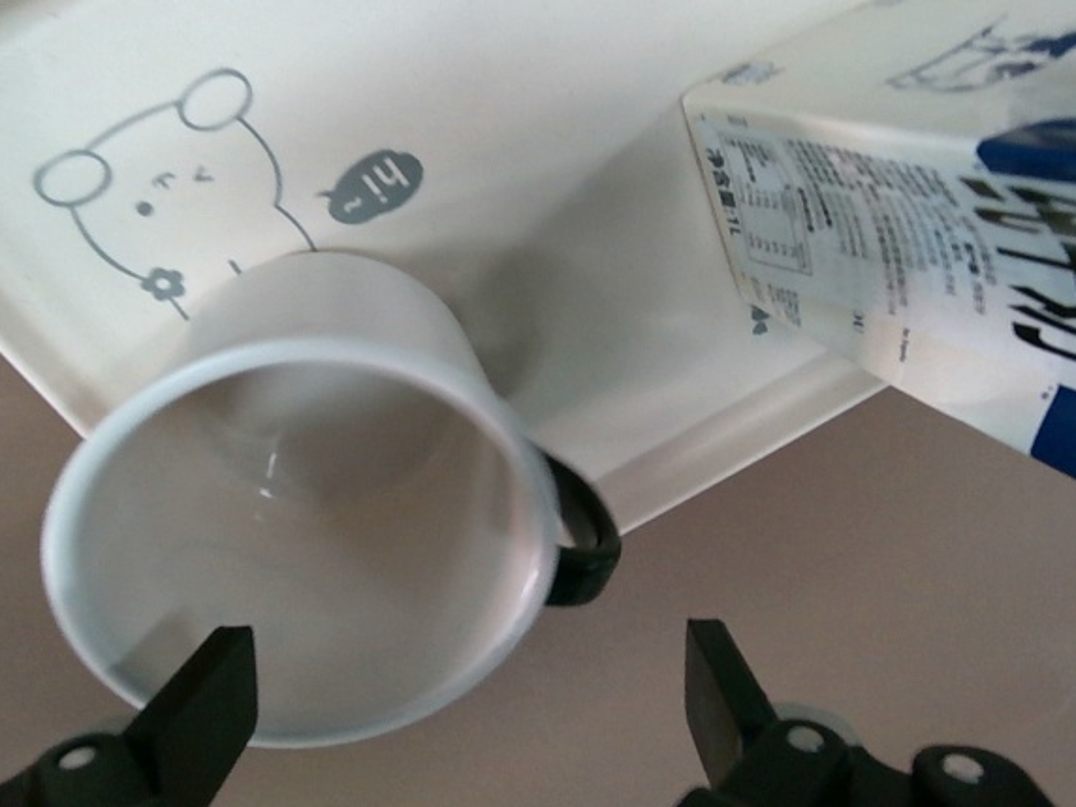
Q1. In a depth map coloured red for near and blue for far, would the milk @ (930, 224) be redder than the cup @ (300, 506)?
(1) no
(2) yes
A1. (2)

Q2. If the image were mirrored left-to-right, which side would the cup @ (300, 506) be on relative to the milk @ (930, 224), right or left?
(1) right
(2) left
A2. (1)

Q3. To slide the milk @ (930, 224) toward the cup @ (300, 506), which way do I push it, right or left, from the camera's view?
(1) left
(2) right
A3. (1)

